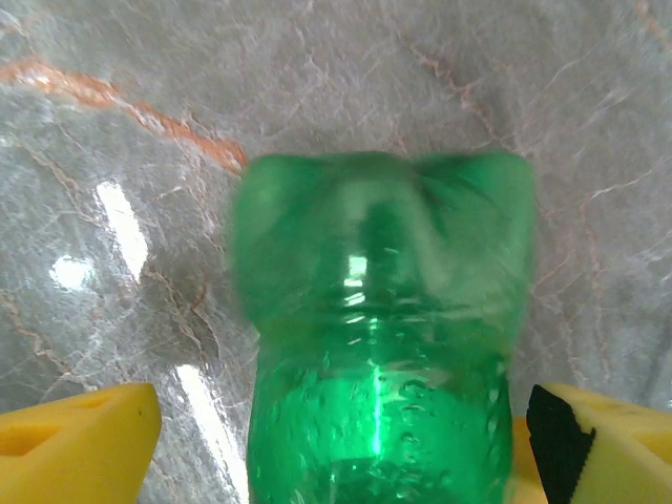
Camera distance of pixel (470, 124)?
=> Estimated at 12 cm.
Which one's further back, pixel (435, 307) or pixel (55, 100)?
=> The farther one is pixel (55, 100).
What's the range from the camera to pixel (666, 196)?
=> 13 cm from the camera.
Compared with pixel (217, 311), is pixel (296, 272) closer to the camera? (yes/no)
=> Yes
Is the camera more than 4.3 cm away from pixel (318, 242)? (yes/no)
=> Yes
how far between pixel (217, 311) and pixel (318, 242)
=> Around 5 cm.
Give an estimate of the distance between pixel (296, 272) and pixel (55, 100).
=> Just about 8 cm.
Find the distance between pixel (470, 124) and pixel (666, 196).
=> Around 7 cm.
